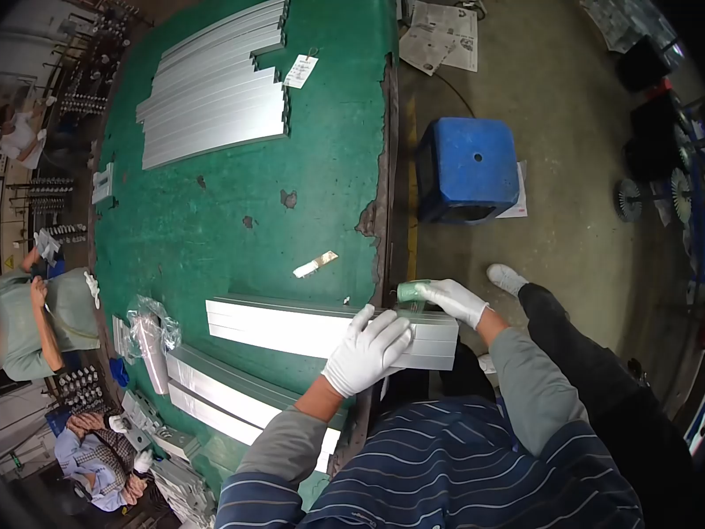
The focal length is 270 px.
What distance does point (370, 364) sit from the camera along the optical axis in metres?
0.391

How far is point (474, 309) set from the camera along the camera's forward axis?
423mm

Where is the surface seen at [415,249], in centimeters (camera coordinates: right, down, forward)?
(27.5, -6.8, 116.7)

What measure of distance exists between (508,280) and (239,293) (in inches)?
39.81

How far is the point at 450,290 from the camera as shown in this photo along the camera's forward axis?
45.6 cm

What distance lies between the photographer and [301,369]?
55.8 cm

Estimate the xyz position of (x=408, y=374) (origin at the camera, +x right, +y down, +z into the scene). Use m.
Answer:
(0.192, 0.368, 0.847)

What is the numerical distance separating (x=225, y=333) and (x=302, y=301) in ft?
0.579

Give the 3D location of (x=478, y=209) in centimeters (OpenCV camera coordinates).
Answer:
(58.9, -25.5, 114.8)

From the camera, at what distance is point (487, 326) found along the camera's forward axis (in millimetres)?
403

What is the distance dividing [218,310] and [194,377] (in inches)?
8.19

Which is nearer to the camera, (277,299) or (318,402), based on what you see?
(318,402)

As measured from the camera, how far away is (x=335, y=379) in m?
0.408

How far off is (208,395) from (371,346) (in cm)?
43.2

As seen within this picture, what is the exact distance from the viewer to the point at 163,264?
1.983 feet

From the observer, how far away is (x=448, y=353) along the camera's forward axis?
0.408m

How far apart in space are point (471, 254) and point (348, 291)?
799mm

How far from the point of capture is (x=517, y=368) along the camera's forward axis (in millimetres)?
331

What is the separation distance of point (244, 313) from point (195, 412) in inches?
13.95
